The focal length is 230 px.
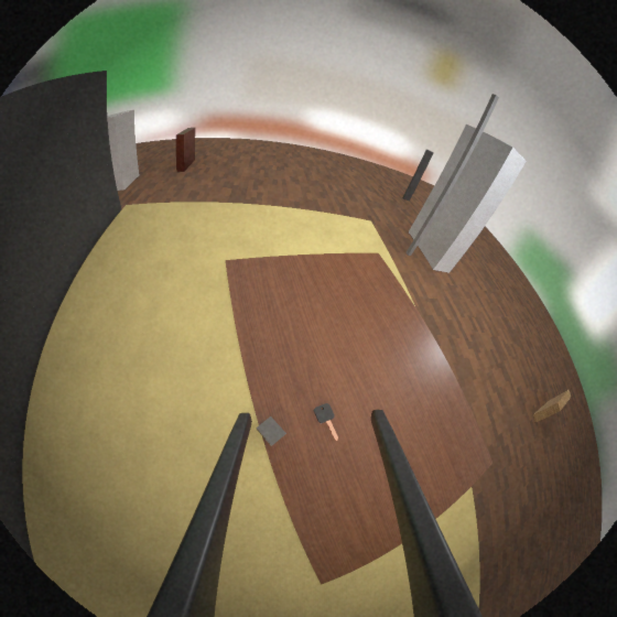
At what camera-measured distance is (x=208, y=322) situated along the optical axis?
1.077 ft

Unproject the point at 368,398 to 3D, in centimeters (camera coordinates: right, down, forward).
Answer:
(8.7, 13.0, 31.2)

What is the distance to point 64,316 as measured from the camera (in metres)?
0.25

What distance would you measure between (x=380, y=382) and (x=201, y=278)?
34.4 centimetres

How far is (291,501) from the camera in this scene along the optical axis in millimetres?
206

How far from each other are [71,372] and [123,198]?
7.569 ft

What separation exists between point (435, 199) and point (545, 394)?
2260 mm

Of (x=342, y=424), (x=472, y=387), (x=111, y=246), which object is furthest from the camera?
(x=472, y=387)

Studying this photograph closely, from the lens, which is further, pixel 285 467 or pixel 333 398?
pixel 333 398

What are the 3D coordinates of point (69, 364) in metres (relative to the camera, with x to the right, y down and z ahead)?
(-0.367, 0.086, 0.214)

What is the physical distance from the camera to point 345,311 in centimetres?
40.2

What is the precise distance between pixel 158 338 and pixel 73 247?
1.073ft

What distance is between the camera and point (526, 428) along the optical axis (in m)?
1.07

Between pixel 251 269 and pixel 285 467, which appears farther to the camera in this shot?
pixel 251 269

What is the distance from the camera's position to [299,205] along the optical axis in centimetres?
199.3

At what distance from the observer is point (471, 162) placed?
4.271 feet

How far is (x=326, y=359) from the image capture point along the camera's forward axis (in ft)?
1.10
